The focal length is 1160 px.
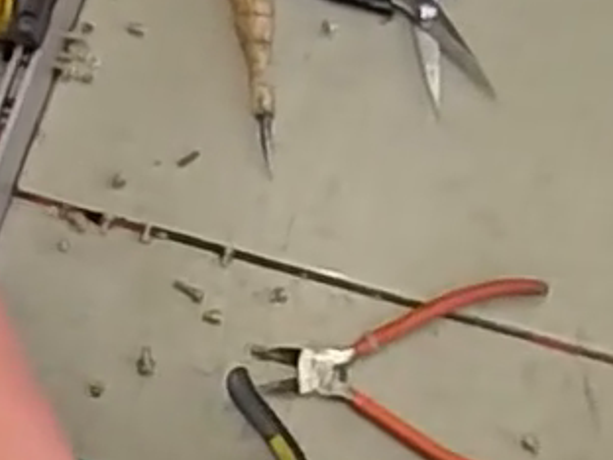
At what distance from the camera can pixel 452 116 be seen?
2.153 ft

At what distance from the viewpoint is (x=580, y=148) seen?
651mm

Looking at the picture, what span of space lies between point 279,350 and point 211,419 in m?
0.051

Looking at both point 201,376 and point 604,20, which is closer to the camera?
point 201,376

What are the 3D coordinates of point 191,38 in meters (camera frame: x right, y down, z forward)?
(-0.067, -0.112, 0.672)

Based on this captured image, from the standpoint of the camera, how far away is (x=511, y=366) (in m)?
0.622

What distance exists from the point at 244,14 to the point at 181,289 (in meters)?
0.159

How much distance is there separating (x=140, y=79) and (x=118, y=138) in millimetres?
39

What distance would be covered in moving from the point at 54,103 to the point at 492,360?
10.91 inches

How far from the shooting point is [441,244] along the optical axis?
63.3cm

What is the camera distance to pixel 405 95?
0.658 metres

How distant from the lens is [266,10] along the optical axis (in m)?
0.654

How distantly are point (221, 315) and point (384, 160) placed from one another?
0.409 ft

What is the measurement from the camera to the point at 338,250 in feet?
2.087

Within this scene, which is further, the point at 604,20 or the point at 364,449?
the point at 604,20

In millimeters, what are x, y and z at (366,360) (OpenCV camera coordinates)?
(31, 68, 612)

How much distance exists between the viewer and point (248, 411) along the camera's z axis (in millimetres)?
602

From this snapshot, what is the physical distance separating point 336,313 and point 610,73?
211mm

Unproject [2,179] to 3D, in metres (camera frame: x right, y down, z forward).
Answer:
(-0.169, -0.028, 0.638)

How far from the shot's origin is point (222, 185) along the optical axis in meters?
0.643
